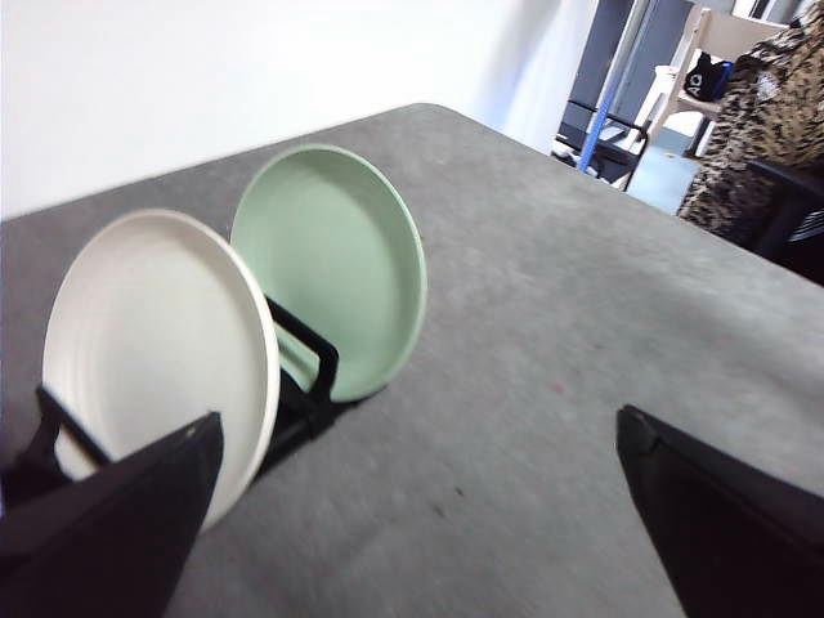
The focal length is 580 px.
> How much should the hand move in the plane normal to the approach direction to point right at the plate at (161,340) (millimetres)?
To center the plate at (161,340) on the tool axis, the gripper moves 182 mm to the left and 92 mm down.
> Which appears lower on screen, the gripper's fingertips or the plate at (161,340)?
The gripper's fingertips are lower in the image.
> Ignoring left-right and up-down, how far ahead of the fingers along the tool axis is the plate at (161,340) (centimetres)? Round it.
27 cm.
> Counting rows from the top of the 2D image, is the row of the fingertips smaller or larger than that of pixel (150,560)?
The row number is smaller for the fingertips.
